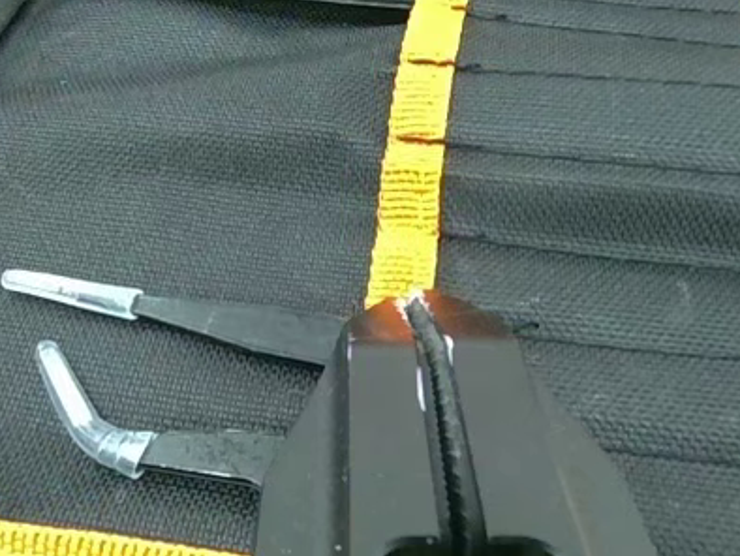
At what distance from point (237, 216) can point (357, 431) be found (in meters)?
0.064

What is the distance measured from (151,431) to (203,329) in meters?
0.016

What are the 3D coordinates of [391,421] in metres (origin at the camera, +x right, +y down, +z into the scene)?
(0.002, 0.013, 0.068)

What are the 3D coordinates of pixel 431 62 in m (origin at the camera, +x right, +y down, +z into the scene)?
(0.011, -0.039, 0.134)

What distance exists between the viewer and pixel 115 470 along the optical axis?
0.102 m

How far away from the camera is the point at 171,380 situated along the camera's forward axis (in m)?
0.108

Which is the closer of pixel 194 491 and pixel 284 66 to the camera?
pixel 194 491

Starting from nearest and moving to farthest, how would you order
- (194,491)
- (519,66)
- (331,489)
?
1. (331,489)
2. (194,491)
3. (519,66)

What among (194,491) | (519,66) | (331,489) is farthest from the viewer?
(519,66)

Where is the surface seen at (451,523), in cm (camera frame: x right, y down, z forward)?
(0.7, 2.0, 6.2)

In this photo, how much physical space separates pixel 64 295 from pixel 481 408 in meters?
0.072

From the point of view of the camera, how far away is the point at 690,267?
116mm

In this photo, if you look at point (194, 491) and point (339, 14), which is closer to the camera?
point (194, 491)

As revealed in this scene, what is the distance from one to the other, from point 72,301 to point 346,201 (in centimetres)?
4.6

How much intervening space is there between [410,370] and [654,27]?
10.0cm

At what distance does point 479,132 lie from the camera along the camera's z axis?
0.125 metres

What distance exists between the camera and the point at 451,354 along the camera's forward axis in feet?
0.258

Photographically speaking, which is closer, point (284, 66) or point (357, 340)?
point (357, 340)

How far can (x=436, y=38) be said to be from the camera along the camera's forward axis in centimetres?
13.8

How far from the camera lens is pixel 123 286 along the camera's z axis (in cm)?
11.5

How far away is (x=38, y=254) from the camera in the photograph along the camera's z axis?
11.9 cm

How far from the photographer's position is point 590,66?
134mm
